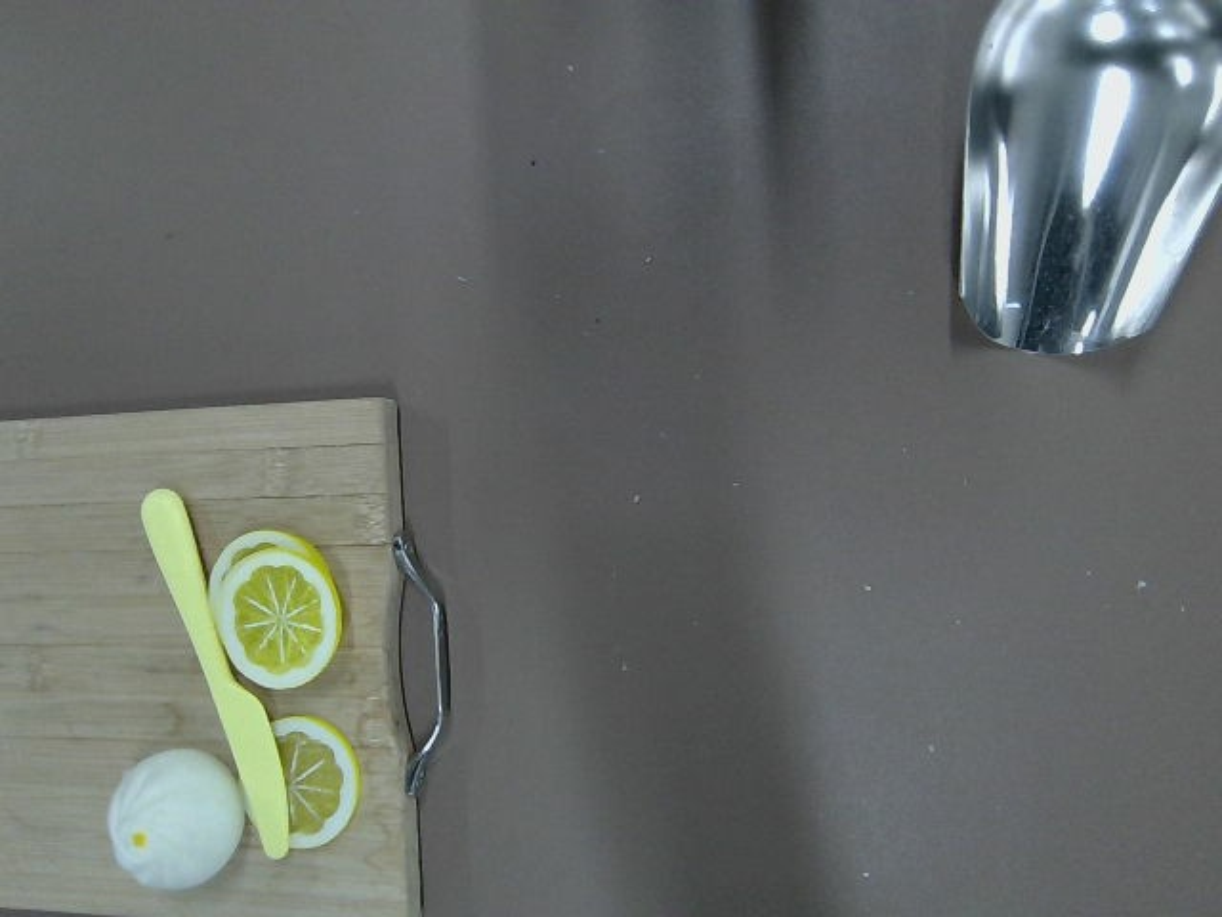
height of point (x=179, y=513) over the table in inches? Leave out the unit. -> 0.9
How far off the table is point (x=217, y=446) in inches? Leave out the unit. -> 0.7
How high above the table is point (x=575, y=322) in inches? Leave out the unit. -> 0.0
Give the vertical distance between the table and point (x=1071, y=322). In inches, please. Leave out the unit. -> 0.6
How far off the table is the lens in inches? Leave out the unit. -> 14.9
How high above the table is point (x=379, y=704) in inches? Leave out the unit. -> 0.6
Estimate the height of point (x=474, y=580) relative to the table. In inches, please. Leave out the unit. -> 0.0
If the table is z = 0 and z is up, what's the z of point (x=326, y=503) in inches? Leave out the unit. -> 0.7
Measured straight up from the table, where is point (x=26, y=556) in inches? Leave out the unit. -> 0.6
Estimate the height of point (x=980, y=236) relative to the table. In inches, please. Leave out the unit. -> 0.8
